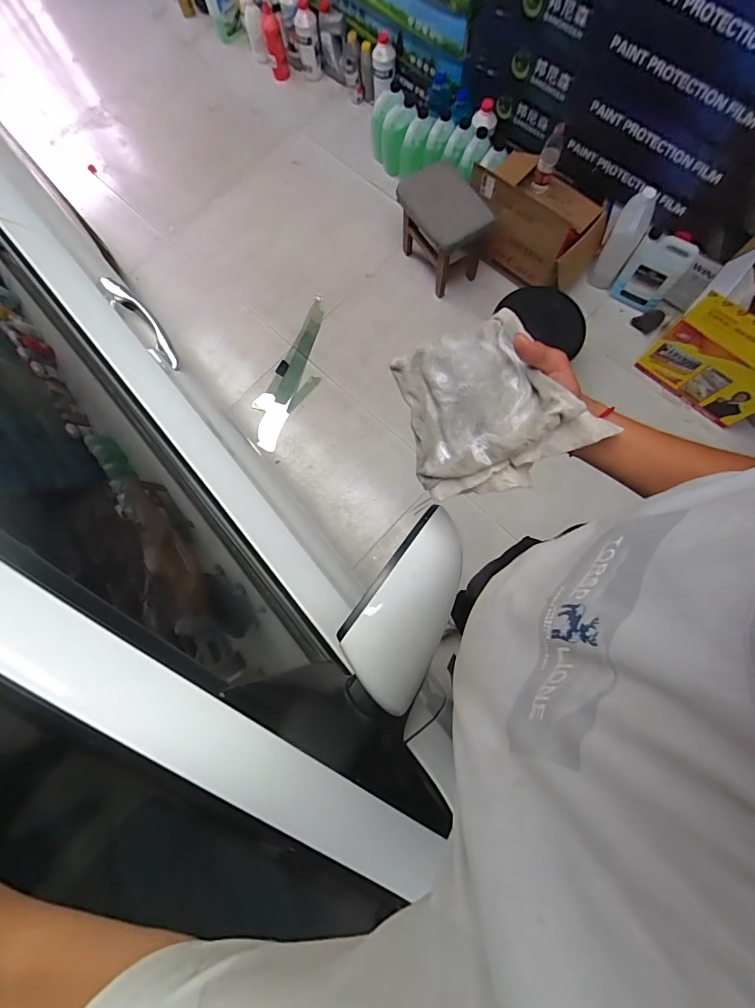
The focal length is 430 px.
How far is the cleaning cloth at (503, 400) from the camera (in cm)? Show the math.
Opposite edges: (422, 485), (582, 401)
True span: about 18.5 cm
Span in the image = sqrt((582 - 422)^2 + (485 - 401)^2) = 181 px
Distance from the camera = focal length * true span / span in the image = 430 * 18.5 / 181 = 44.0 cm
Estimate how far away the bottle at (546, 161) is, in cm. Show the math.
Opposite edges: (563, 121), (535, 191)
True span: about 25.2 cm
Span in the image = sqrt((563 - 535)^2 + (191 - 121)^2) = 75 px
Distance from the camera = focal length * true span / span in the image = 430 * 25.2 / 75 = 144.5 cm
